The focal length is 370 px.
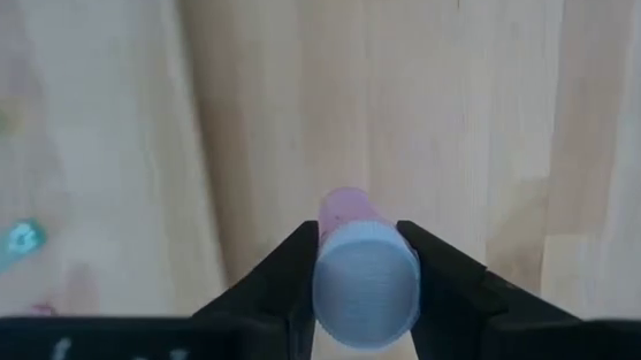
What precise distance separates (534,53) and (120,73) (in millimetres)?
283

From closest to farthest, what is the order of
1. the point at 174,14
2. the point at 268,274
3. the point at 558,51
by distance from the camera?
the point at 268,274 → the point at 174,14 → the point at 558,51

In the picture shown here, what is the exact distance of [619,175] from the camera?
0.947ft

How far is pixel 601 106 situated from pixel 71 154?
0.377 metres

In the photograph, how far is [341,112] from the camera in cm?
27.9

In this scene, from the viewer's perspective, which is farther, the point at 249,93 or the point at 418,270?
the point at 249,93

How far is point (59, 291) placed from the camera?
271mm

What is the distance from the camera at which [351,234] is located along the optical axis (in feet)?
0.260

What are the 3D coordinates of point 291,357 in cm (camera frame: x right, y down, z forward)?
(-0.5, 2.9, 6.2)

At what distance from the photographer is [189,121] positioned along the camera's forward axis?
0.239 meters

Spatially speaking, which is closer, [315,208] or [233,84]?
[233,84]

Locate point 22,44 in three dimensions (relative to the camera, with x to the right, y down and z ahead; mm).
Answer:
(-185, -84, 228)

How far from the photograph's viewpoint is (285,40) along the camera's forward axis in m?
0.267

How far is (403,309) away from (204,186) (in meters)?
0.198

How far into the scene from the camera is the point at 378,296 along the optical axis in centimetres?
7.9

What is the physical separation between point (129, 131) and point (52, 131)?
5.1 centimetres

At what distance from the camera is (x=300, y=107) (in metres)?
0.279

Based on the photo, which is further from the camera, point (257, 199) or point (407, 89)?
point (257, 199)

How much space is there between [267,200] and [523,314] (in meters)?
0.252

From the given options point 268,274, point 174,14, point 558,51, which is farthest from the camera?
point 558,51

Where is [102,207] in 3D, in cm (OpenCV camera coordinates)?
(-14.9, 1.9, 25.4)

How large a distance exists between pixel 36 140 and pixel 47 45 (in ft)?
0.204

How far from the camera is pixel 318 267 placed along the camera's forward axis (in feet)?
0.261
